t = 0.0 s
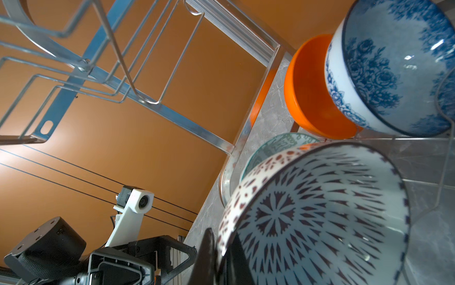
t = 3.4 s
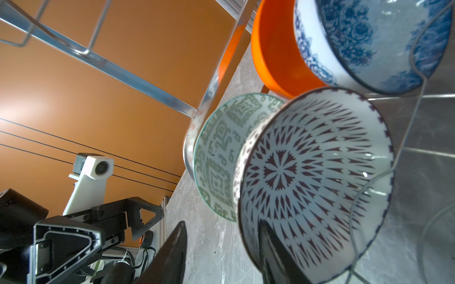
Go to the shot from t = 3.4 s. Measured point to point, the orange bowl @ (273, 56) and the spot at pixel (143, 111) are 52 centimeters apart.
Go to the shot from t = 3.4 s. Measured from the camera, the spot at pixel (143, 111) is 56 centimeters away.
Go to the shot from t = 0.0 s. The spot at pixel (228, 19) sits 57 centimeters from the camera.
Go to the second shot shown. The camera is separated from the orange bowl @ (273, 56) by 15 centimeters.
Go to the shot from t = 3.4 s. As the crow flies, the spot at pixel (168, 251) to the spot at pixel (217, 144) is 12 centimeters.
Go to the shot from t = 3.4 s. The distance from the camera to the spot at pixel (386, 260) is 13 centimeters.
